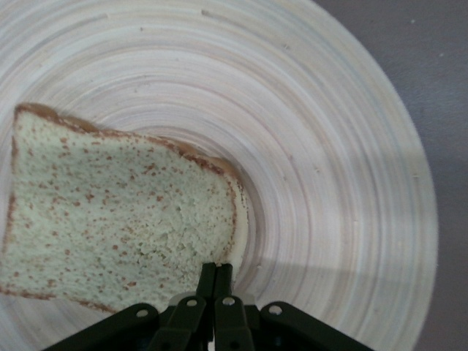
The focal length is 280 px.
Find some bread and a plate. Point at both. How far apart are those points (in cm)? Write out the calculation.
Bread: pixel (119, 215), depth ≈ 16.7 cm
Plate: pixel (264, 83), depth ≈ 15.0 cm
Offset in the image plane ≈ 11.1 cm
Depth offset = 16.7 - 15.0 = 1.7 cm
Distance = √(offset in the image plane² + depth offset²) = √(11.1² + 1.7²) = 11.2 cm
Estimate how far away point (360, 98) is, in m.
0.136
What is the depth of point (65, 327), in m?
0.195
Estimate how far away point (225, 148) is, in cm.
16.4
